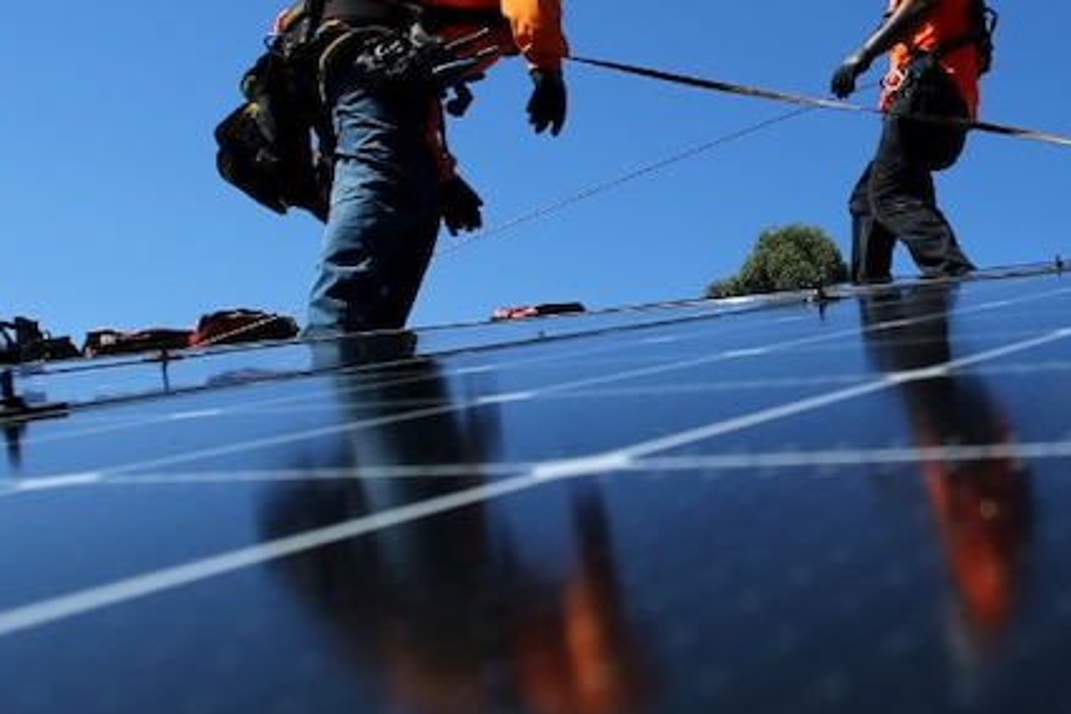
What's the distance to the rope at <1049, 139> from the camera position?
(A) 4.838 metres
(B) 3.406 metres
(A)
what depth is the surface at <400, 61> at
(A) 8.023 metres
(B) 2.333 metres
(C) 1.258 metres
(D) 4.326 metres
(D)
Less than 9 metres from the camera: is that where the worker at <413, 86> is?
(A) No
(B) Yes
(B)
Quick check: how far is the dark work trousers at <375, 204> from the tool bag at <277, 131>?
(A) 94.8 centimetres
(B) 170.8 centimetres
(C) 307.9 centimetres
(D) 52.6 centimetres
(D)
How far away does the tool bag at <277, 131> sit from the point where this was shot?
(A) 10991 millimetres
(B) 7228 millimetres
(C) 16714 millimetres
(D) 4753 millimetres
(D)
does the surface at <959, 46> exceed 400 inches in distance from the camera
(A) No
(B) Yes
(A)
